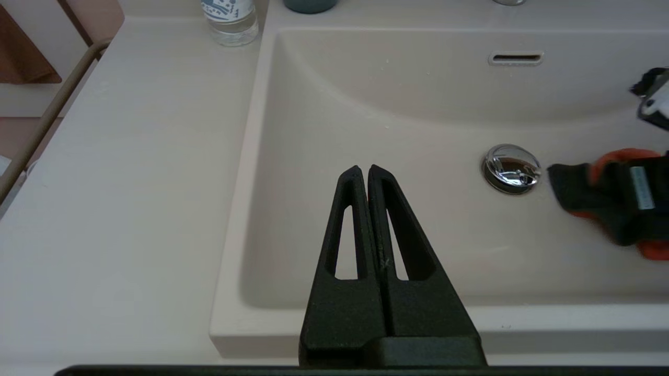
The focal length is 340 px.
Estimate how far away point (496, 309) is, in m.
0.220
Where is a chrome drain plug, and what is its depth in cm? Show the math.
Pixel: (511, 168)
Edges: (483, 160), (538, 178)
Size in the image = √((538 − 483)² + (178 − 160)²) = 58 px
Physical size ≈ 7.1 cm
Depth = focal length × physical size ÷ size in the image = 340 × 7.1 ÷ 58 = 41.6 cm
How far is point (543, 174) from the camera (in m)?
0.449
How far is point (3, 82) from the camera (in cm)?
58.5
